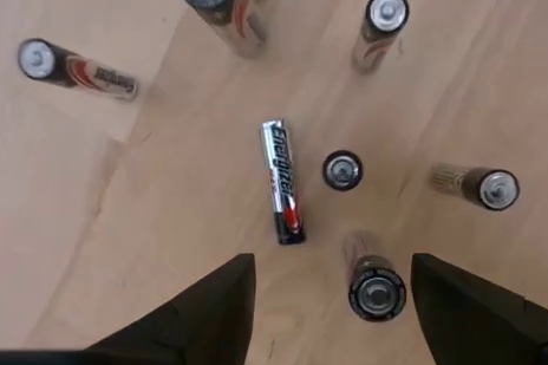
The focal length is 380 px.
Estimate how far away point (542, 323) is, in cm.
6.7
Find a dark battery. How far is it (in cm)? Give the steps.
Pixel: (275, 137)
Edge pixels: (272, 121), (292, 243)
Size in the image = sqrt((292 - 272)^2 + (243 - 121)^2) = 124 px
Actual size: about 4.1 cm
Distance from the camera = focal length * actual size / size in the image = 380 * 4.1 / 124 = 12.6 cm
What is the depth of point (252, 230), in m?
0.138
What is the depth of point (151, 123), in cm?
13.5
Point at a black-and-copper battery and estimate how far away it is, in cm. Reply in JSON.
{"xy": [50, 63], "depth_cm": 9.4}
